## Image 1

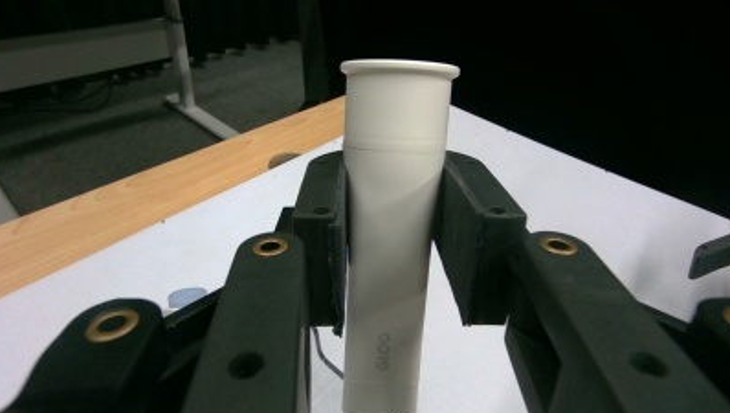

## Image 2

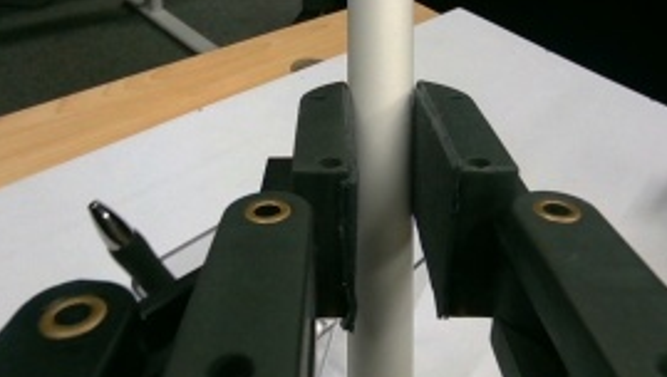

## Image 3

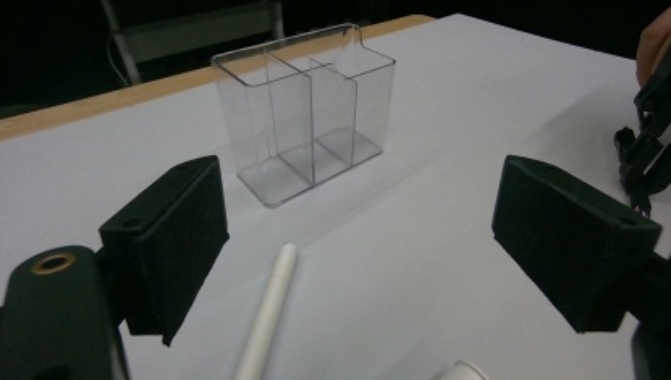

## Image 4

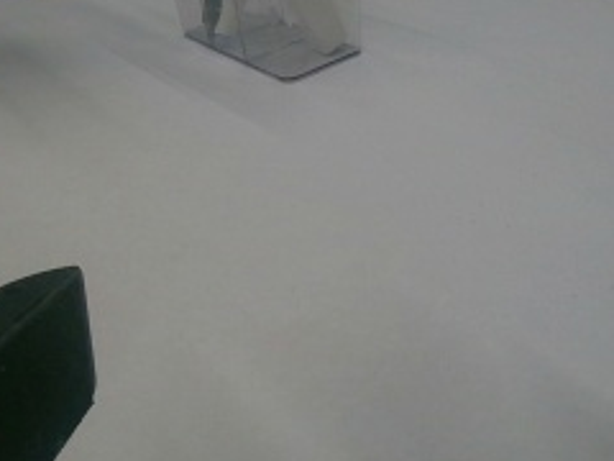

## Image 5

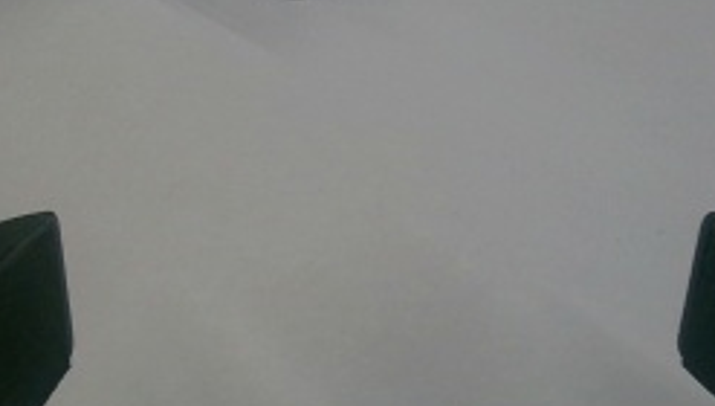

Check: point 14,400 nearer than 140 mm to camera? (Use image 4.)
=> Yep
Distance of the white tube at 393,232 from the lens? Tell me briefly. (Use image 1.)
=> Maybe 99 mm.
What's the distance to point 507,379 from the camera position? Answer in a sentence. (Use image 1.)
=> I'd say 249 mm.
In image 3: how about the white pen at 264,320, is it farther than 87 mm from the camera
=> Yep
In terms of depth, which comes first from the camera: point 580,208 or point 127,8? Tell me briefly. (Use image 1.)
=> Point 580,208, I think.
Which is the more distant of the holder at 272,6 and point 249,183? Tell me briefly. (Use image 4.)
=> The holder at 272,6, by depth.
